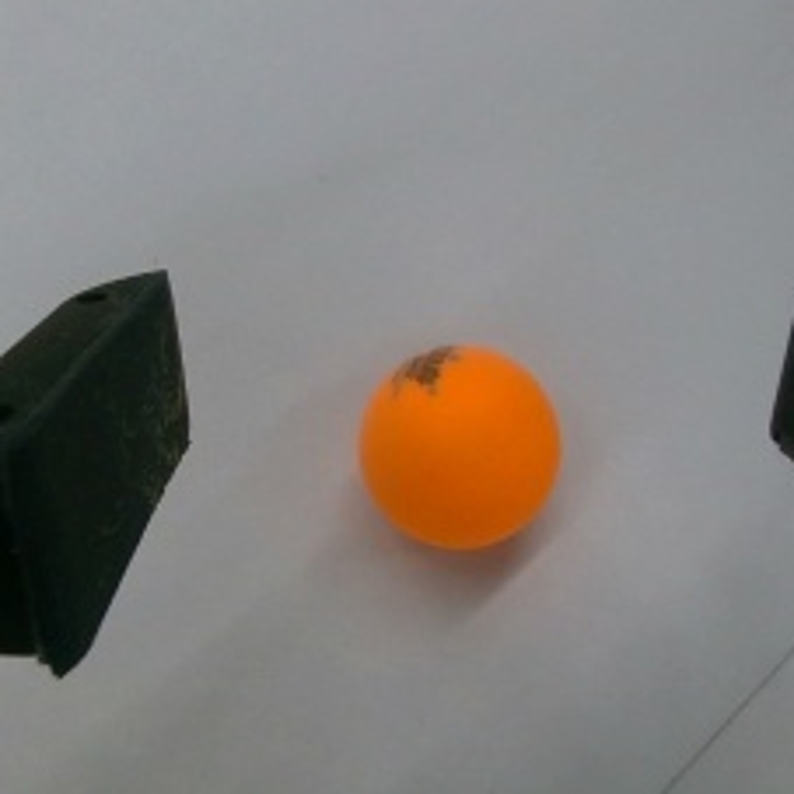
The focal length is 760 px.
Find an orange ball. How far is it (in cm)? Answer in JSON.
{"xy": [463, 442], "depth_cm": 13.4}
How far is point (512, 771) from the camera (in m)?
0.143
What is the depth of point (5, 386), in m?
0.073
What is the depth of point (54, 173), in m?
0.199
